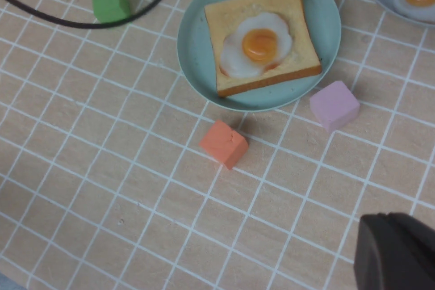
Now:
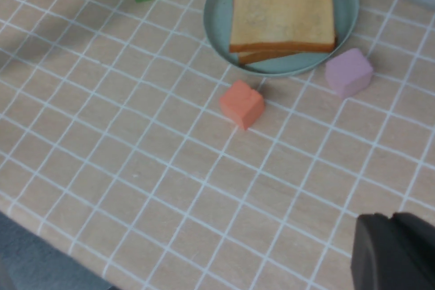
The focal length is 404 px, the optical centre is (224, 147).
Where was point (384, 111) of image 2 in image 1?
[374, 144]
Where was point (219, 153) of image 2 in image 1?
[204, 196]
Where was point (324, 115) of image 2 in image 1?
[312, 151]
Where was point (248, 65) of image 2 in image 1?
[228, 97]
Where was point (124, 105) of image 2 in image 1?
[102, 146]
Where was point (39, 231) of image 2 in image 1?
[27, 286]
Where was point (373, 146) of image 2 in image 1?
[364, 184]
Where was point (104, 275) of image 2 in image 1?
out of view
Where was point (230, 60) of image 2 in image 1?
[208, 95]
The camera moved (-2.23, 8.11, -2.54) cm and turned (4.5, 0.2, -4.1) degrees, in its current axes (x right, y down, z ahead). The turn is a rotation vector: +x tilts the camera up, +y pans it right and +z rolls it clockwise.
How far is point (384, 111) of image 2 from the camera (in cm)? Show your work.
In image 1: (374, 144)
Lens distortion: small
With the camera's turn undone = (374, 144) rotated by (-4.5, -0.2, 4.1) degrees = (372, 186)
Parallax in y = 186 - 111 = 75 px
Pixels from centre = 186 - 147 = 39 px
Depth = (focal length × move down - pixels from centre × move ahead) / parallax = (404 × 8.11 - 39 × (-2.54)) / 75 = (3276.44 - (-99.06)) / 75 = 3375.5 / 75 = 45.0 cm
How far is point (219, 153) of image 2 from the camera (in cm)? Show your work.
In image 1: (204, 196)
Lens distortion: small
With the camera's turn undone = (204, 196) rotated by (-4.5, -0.2, 4.1) degrees = (198, 227)
Parallax in y = 227 - 153 = 74 px
Pixels from centre = 227 - 147 = 80 px
Depth = (focal length × move down - pixels from centre × move ahead) / parallax = (404 × 8.11 - 80 × (-2.54)) / 74 = (3276.44 - (-203.2)) / 74 = 3479.64 / 74 = 47.0 cm
